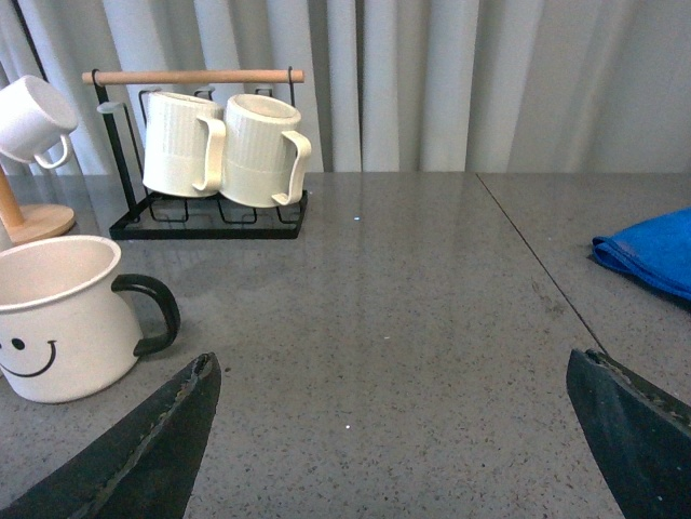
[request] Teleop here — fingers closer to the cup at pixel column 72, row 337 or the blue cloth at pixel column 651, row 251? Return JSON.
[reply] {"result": "cup"}
